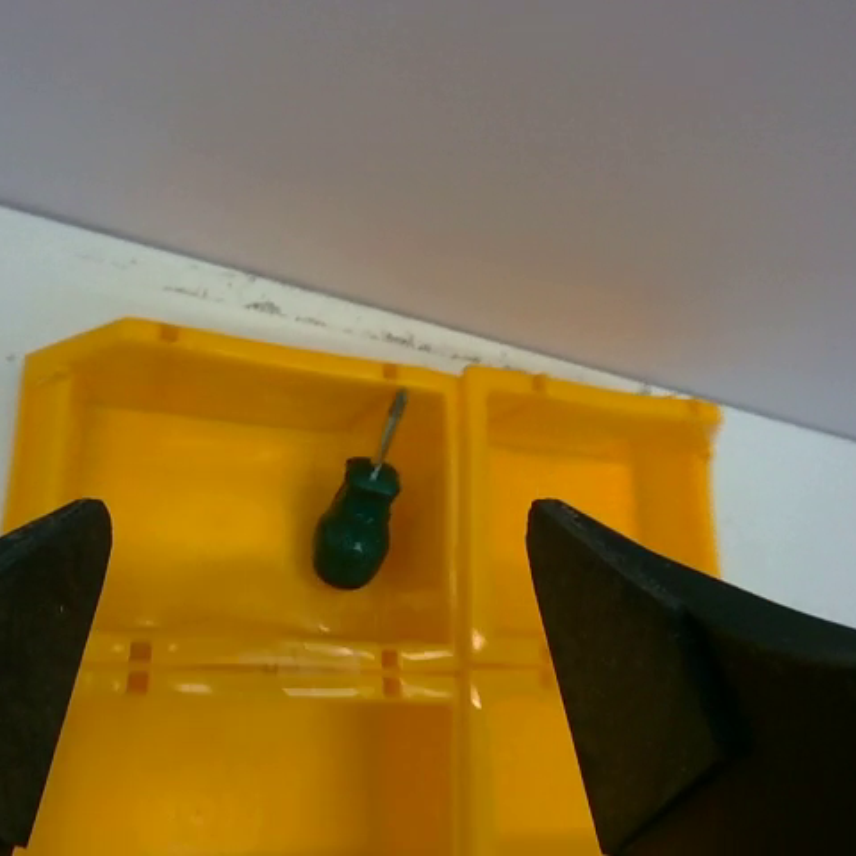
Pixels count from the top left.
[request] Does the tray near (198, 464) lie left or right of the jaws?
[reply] Left
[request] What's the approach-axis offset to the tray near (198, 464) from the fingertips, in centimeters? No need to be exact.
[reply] 11 centimeters
